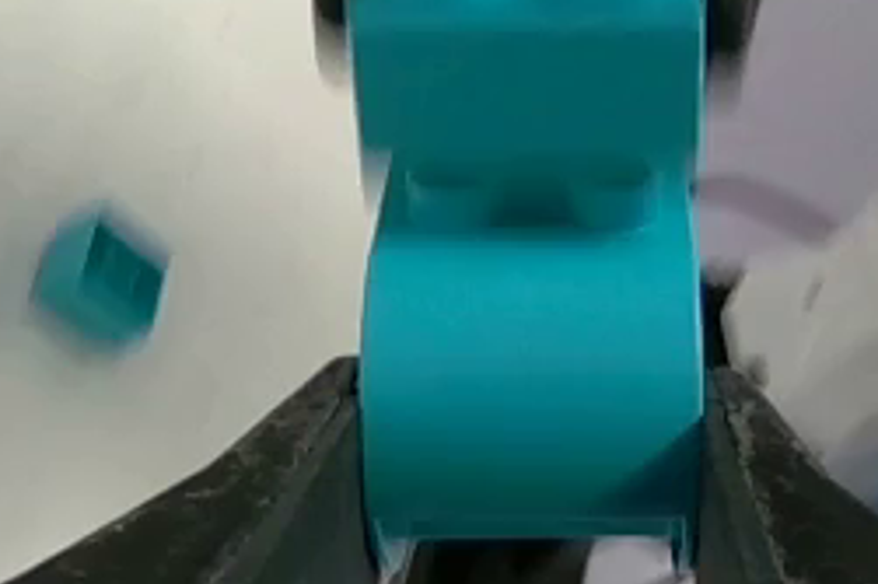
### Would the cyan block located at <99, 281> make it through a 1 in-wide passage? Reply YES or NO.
NO

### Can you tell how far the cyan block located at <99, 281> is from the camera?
Roughly 42.0 cm.

